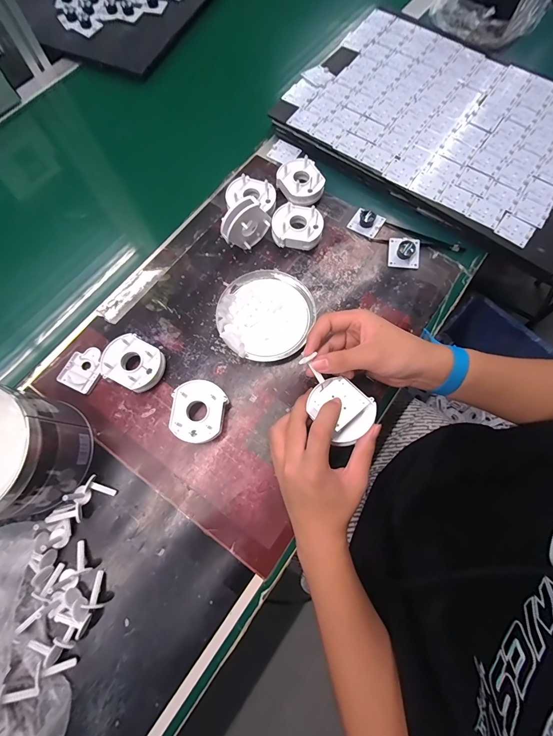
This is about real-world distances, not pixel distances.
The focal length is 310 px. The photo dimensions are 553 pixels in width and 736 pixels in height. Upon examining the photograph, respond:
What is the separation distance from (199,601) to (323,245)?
465 mm

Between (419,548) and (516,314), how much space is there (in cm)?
104.8

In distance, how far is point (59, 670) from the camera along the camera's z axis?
0.994ft

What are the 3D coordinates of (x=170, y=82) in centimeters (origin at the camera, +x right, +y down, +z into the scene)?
(-25.7, -69.2, 75.6)

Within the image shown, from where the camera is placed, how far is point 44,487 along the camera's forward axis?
32.6 centimetres

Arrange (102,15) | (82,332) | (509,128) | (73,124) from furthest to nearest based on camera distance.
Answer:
(73,124), (102,15), (509,128), (82,332)

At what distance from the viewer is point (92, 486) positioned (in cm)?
35.1

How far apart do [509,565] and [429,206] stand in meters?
0.44

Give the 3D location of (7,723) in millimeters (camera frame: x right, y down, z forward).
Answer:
(-248, 328, 288)

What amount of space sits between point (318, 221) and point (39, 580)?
53.0cm

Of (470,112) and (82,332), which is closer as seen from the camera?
(82,332)

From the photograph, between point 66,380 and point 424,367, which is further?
point 66,380

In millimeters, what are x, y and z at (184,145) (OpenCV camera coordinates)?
(-256, -624, 873)

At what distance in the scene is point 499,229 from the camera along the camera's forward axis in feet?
1.41

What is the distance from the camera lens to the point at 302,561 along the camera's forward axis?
322 millimetres

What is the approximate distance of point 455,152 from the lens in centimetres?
47.1

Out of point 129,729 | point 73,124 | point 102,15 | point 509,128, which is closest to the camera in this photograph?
point 129,729

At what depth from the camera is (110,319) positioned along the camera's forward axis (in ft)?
1.38

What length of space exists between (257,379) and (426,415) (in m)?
0.34

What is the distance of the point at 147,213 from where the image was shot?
934 mm

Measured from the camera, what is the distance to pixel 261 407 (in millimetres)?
387

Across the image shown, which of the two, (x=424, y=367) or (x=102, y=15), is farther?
(x=102, y=15)

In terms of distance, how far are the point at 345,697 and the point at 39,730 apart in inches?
11.04
